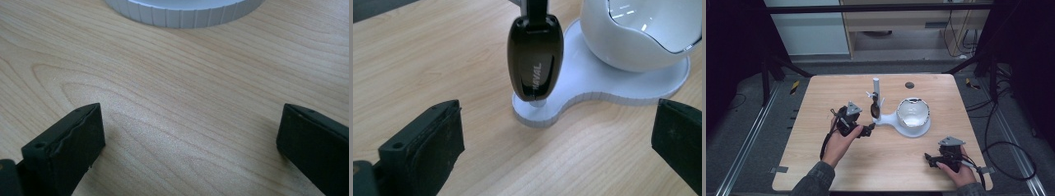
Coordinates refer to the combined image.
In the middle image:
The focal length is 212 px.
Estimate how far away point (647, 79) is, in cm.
25.5
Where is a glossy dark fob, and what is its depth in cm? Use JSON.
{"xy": [535, 56], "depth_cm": 14.7}
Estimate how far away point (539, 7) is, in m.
0.12
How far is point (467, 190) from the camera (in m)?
0.20
